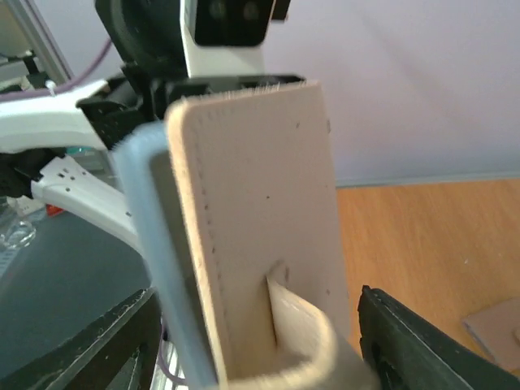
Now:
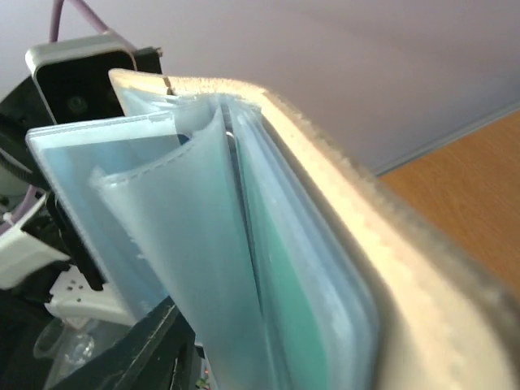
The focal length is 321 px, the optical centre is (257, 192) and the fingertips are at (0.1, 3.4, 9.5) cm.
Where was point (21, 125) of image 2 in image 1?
[146, 7]
